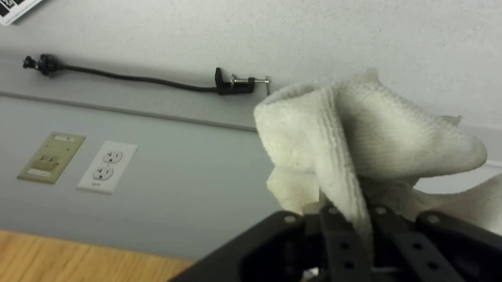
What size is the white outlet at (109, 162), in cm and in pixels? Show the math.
True span ≈ 11.4 cm
Opposite edges: (94, 191), (121, 142)
Span in the image = √((121 - 94)² + (191 - 142)²) = 56 px
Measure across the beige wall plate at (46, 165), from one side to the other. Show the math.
True span ≈ 11.4 cm
Opposite edges: (35, 181), (69, 134)
Span in the image = √((69 - 35)² + (181 - 134)²) = 58 px
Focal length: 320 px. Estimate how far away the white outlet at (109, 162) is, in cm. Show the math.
Distance from the camera = focal length × true span / span in the image = 320 × 11.4 / 56 = 65.1 cm
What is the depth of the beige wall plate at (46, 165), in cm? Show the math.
Distance from the camera = focal length × true span / span in the image = 320 × 11.4 / 58 = 62.9 cm
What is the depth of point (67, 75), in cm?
74.5
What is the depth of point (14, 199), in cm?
56.7
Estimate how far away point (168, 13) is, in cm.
60.4
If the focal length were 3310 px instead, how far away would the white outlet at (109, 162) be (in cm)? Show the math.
Distance from the camera = focal length × true span / span in the image = 3310 × 11.4 / 56 = 673.8 cm
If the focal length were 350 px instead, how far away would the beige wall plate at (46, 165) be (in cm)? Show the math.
Distance from the camera = focal length × true span / span in the image = 350 × 11.4 / 58 = 68.8 cm
